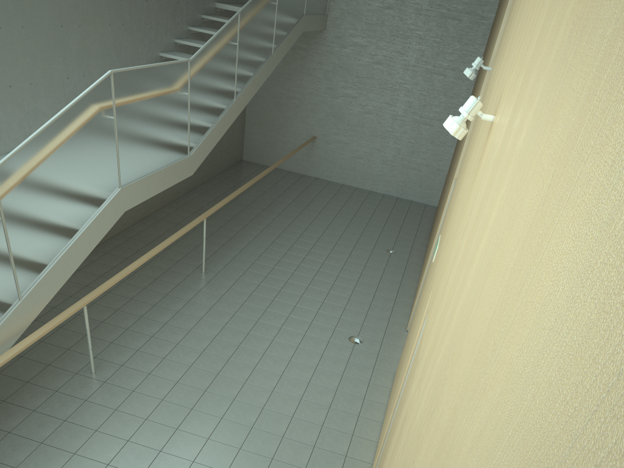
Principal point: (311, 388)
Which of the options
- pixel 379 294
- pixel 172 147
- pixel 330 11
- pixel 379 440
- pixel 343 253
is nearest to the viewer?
pixel 379 440

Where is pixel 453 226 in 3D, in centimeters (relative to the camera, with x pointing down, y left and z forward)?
(-97, -85, 310)

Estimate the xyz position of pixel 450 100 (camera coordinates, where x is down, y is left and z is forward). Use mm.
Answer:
(-5834, -2807, 10482)

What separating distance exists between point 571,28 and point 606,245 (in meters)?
0.83

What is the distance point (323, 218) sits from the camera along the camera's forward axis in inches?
395

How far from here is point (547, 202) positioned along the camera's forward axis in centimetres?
80

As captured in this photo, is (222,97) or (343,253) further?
(343,253)

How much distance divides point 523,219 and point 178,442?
428 cm

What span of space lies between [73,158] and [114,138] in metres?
0.63

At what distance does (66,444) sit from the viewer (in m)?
4.60

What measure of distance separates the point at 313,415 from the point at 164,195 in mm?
5888

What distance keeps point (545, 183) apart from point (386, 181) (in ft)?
38.5

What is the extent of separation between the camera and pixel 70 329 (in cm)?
595

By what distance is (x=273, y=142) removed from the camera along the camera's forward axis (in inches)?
467

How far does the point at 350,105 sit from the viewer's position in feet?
36.1

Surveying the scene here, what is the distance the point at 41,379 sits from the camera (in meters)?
5.20

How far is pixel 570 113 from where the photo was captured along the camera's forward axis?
2.70 feet

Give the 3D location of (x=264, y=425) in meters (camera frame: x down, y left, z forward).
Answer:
(0.36, 0.47, 5.19)

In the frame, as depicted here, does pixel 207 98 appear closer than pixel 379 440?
No

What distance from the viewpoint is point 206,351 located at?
6009mm

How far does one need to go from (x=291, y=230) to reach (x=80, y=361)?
5000 millimetres

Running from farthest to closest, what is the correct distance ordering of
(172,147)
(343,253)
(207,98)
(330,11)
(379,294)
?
(330,11)
(343,253)
(379,294)
(207,98)
(172,147)
